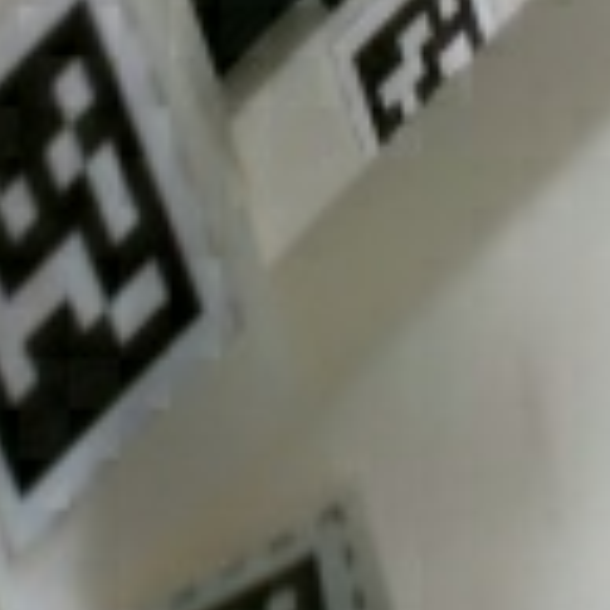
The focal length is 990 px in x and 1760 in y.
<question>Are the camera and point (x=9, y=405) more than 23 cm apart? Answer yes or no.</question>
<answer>no</answer>
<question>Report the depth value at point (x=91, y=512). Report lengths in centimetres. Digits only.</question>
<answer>9.6</answer>
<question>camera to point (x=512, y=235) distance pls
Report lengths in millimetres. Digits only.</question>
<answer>96</answer>
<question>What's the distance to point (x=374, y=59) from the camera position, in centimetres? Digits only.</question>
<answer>16.5</answer>
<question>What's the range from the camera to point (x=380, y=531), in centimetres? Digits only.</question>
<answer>9.9</answer>
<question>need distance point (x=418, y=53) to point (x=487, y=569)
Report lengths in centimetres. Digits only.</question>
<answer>7.6</answer>
